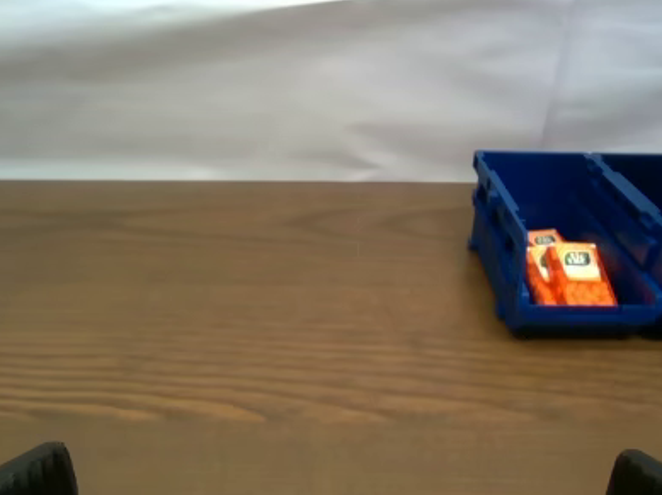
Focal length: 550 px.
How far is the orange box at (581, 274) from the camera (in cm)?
36.3
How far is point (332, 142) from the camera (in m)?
0.571
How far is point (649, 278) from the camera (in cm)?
36.5
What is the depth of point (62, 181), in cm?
61.1
